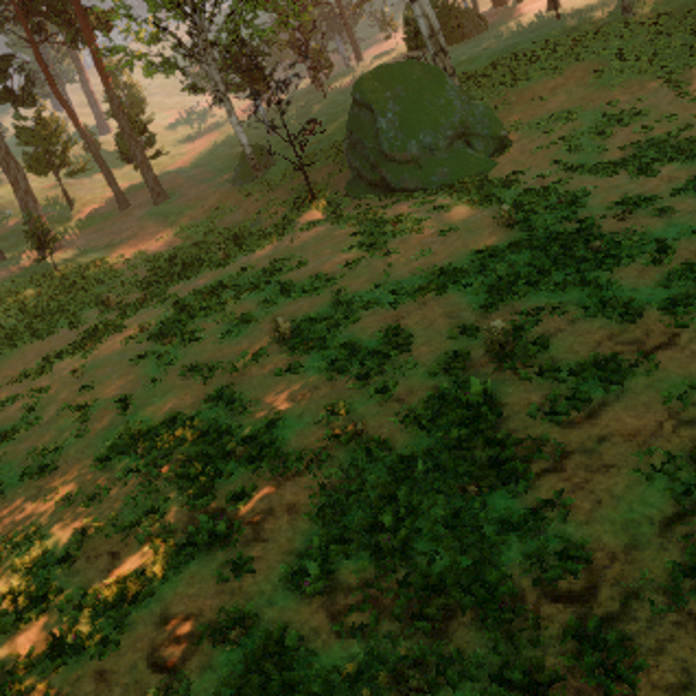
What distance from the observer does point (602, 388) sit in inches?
552

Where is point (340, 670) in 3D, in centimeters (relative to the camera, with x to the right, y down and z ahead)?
(-17, 439, 1012)

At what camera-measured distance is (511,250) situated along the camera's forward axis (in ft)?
67.8

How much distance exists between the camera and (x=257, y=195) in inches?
1472

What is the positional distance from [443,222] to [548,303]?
8123 millimetres

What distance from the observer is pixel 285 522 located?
13.2 m

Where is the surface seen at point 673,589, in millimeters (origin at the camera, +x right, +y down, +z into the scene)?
(4105, 3057, 9958)

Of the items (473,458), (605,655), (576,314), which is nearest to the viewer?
(605,655)

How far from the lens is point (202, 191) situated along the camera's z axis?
4124 centimetres

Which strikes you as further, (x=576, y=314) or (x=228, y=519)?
(x=576, y=314)

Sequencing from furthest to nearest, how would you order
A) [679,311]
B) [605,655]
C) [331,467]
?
1. [679,311]
2. [331,467]
3. [605,655]

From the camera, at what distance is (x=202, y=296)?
25451 millimetres

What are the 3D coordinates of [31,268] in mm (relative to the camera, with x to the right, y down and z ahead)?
(-17845, -4526, 37270)

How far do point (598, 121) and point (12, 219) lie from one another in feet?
130

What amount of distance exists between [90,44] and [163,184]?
10515 mm

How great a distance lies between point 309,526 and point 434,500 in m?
2.26

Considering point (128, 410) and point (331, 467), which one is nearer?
point (331, 467)

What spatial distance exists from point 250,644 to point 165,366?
450 inches

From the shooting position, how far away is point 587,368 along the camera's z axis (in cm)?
1471

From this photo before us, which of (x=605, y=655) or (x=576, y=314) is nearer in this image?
(x=605, y=655)

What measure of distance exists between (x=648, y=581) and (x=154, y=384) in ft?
45.5

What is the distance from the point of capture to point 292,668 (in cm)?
1034

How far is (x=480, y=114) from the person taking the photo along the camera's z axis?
1217 inches
